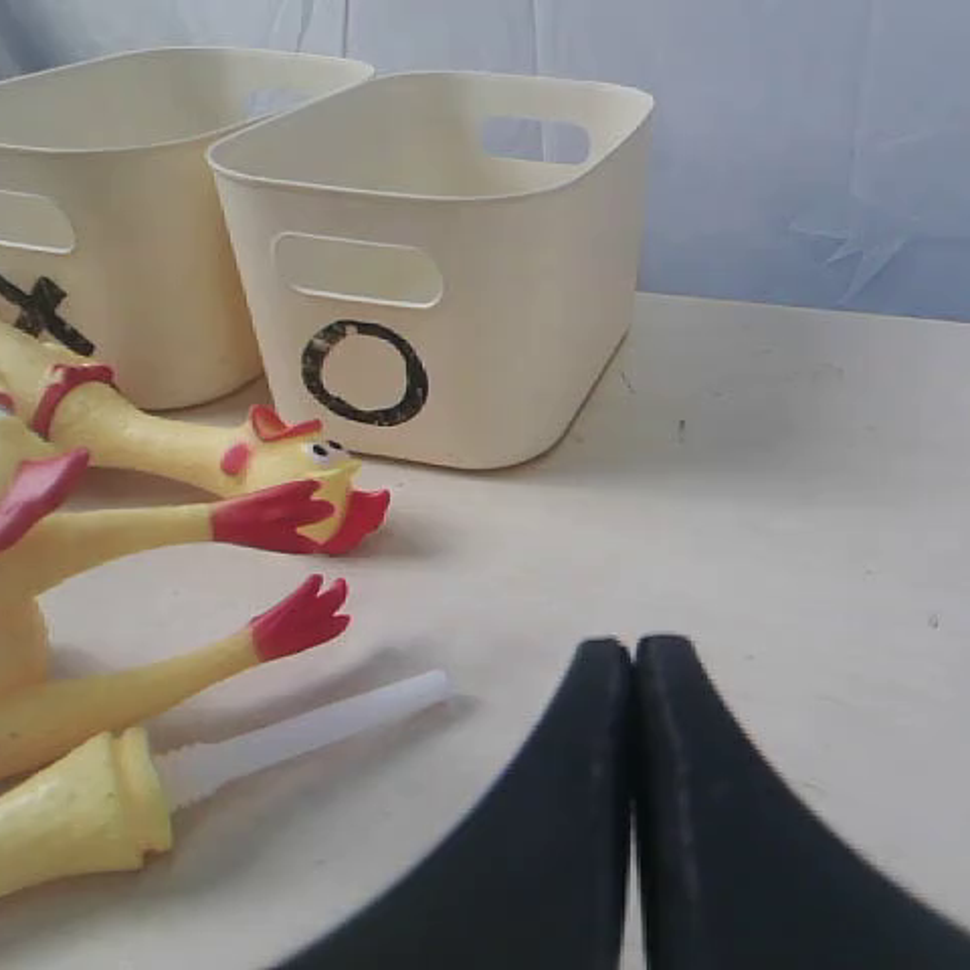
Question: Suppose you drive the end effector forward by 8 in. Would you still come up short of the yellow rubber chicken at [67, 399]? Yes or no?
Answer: Yes.

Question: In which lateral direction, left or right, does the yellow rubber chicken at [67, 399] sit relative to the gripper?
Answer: For the yellow rubber chicken at [67, 399], it's left.

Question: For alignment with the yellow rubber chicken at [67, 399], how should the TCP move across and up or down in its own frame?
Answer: You'd move 9.7 in left and 2.6 in down.

